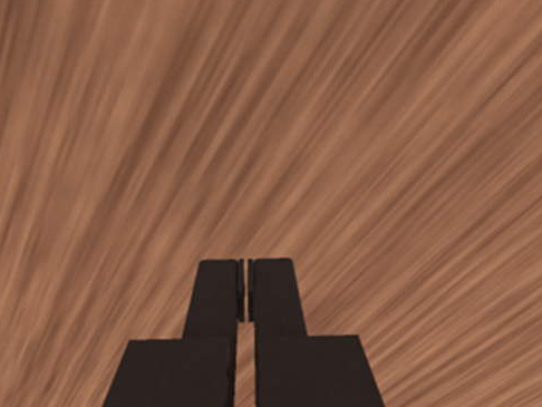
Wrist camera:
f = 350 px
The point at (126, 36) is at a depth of 11 cm.
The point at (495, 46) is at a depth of 12 cm.
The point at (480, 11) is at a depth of 12 cm.
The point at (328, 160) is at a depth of 14 cm.
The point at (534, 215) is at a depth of 17 cm.
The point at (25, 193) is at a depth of 14 cm.
